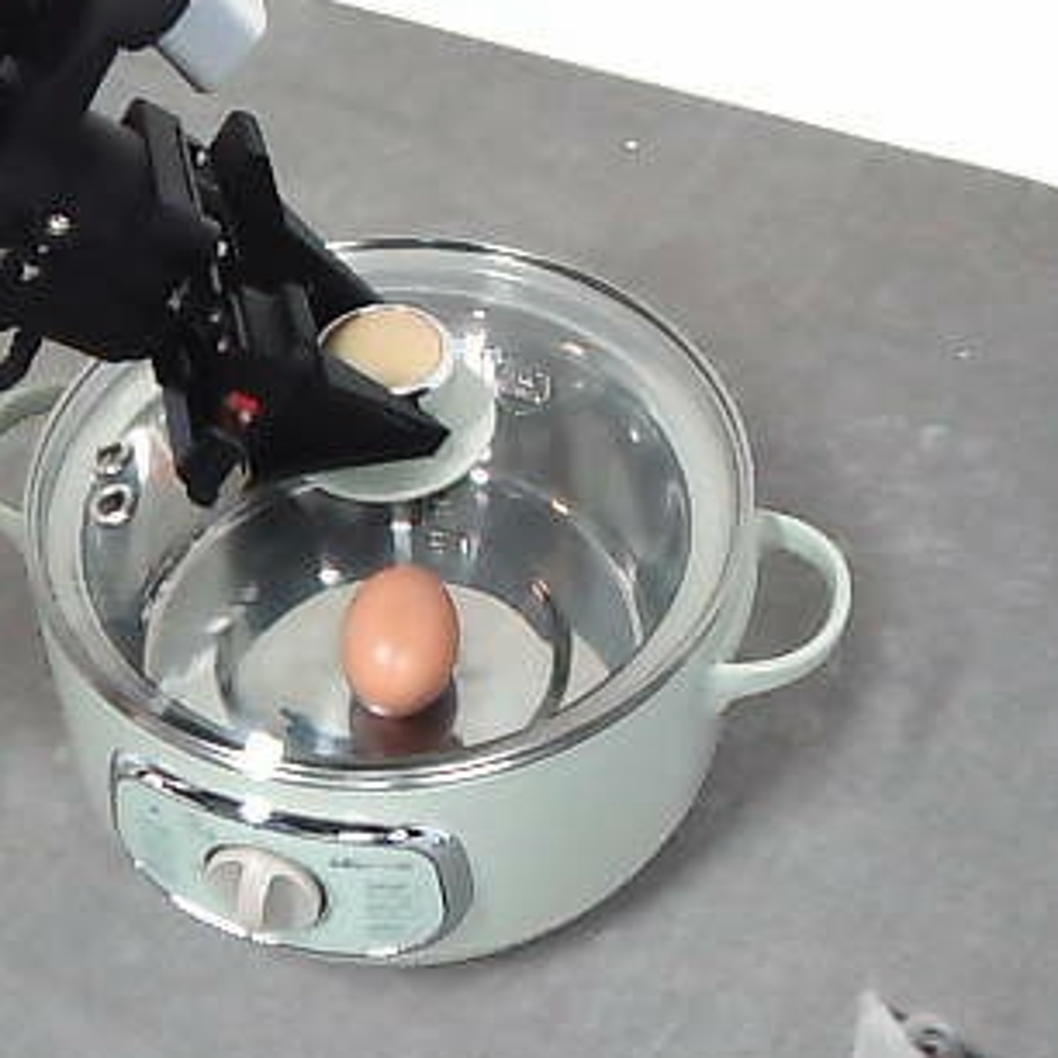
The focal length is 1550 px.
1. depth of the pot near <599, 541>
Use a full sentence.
In this image, the depth of the pot near <599, 541> is roughly 58.9 centimeters.
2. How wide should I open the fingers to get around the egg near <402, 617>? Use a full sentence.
The real-world width of the egg near <402, 617> is close to 4.0 centimeters.
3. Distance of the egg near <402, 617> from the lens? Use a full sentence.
The camera is separated from the egg near <402, 617> by 54.5 centimeters.
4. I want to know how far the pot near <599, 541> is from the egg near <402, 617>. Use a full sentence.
A string stretched from the pot near <599, 541> to the egg near <402, 617> would measure 9.3 centimeters.
